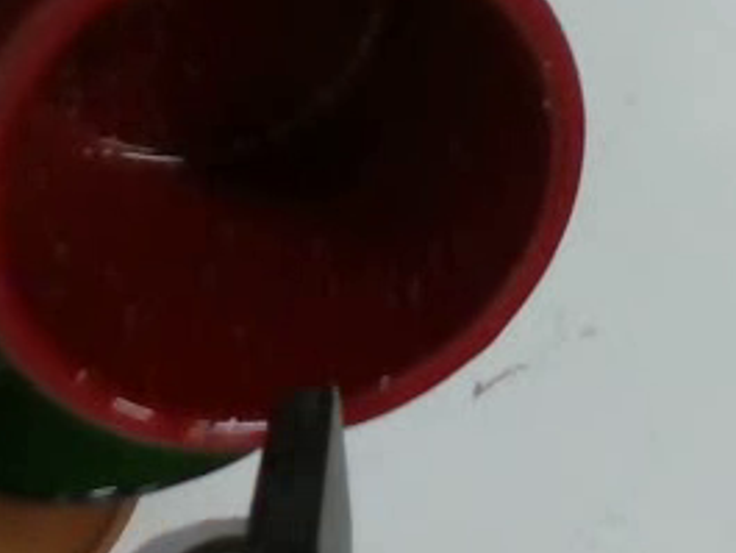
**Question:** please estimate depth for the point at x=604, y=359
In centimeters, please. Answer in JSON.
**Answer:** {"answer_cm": 54.7}

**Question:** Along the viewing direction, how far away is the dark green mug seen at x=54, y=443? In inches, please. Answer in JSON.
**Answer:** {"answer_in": 16.7}

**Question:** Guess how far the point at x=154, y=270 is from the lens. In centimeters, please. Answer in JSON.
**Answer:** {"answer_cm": 31.8}

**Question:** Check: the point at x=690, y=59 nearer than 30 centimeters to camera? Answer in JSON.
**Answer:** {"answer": false}

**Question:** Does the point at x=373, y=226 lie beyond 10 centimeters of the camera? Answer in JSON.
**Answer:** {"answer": true}

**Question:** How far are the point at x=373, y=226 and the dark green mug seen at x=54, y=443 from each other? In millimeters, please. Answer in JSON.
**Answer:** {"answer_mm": 136}

